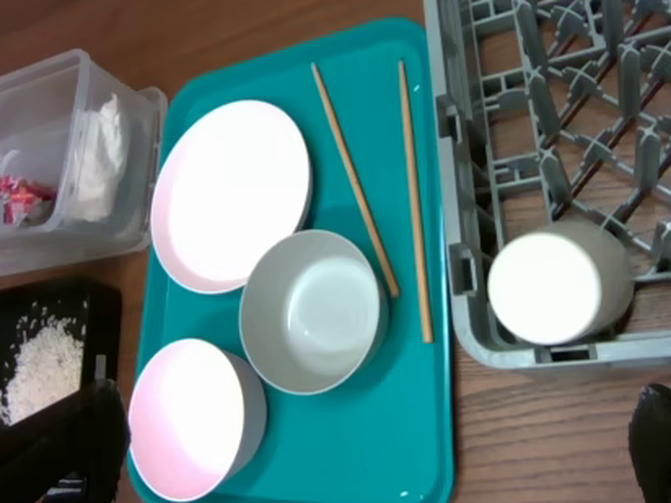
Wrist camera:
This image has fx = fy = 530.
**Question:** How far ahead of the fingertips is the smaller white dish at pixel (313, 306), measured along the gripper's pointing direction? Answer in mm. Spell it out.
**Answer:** two hundred ninety-four millimetres

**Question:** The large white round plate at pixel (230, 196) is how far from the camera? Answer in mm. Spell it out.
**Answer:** five hundred eight millimetres

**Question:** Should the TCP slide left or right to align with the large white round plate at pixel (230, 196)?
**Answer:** left

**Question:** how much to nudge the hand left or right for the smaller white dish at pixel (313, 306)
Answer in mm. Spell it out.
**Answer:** fifty-four millimetres left

